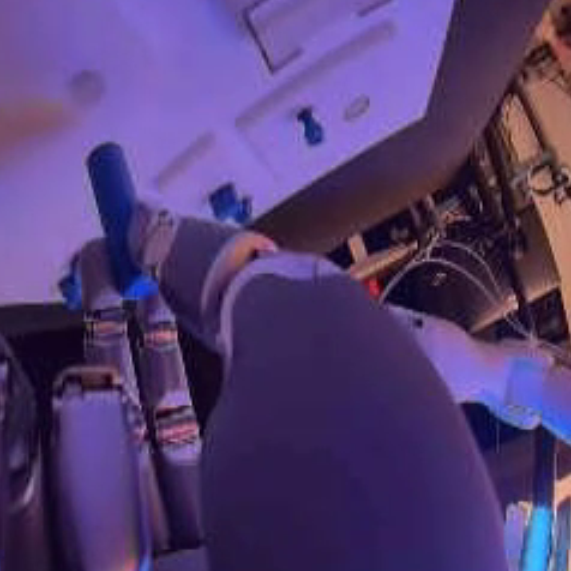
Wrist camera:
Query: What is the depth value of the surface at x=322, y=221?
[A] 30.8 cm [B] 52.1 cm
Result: B
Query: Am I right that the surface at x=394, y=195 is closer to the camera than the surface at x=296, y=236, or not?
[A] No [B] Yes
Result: A
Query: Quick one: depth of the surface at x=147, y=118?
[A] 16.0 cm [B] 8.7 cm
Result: A
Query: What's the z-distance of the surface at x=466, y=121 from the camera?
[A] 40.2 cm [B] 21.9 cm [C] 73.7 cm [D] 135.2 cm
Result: A
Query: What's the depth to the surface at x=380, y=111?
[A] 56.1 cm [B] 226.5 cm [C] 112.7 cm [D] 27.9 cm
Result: D
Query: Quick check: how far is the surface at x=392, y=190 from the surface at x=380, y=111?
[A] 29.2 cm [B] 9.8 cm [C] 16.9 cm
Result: A
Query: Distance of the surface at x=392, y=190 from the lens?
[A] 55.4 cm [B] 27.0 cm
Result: A
